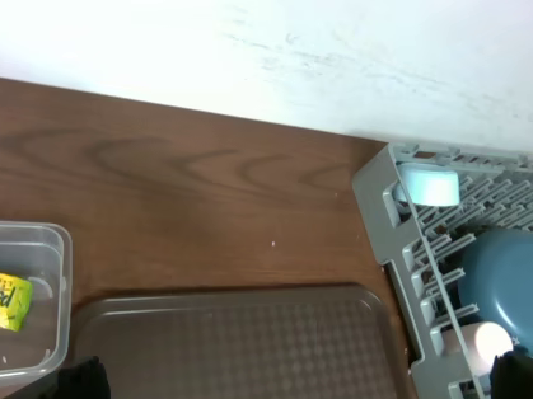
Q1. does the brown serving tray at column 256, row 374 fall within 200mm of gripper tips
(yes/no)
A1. no

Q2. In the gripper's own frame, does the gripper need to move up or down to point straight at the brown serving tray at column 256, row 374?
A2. down

